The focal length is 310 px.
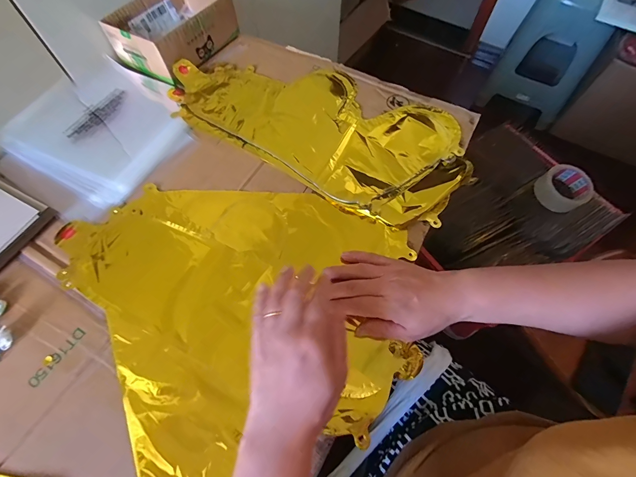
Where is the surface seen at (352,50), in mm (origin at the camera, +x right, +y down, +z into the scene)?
(195, -1050, 1748)

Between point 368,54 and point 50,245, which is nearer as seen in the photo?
point 50,245

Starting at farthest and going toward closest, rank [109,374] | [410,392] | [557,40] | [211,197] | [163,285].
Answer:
[557,40]
[410,392]
[211,197]
[163,285]
[109,374]

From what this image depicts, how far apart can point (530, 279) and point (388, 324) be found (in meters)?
0.158

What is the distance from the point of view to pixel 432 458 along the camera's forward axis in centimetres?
35.5

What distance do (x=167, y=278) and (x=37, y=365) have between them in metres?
0.149

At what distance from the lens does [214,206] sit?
0.406 m

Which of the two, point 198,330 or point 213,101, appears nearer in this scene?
point 198,330

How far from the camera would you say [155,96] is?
0.571m

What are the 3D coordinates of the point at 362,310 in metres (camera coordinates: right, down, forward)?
(0.047, 0.076, 0.331)

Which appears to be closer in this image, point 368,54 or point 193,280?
point 193,280

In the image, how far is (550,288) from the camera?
0.322m

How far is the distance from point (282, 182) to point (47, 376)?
0.337m

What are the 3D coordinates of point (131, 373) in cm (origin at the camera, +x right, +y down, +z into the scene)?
(-19.0, 13.8, 31.9)

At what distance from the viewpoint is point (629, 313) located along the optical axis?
0.960 ft

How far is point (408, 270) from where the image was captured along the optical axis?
1.128 feet

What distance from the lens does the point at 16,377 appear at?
0.321 m

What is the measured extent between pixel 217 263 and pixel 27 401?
22.2 cm

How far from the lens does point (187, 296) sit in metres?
0.359

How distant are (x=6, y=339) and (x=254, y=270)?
26.4 cm

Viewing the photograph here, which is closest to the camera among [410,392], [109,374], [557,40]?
[109,374]

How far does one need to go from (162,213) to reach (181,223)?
0.031m

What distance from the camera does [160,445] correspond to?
0.294 metres
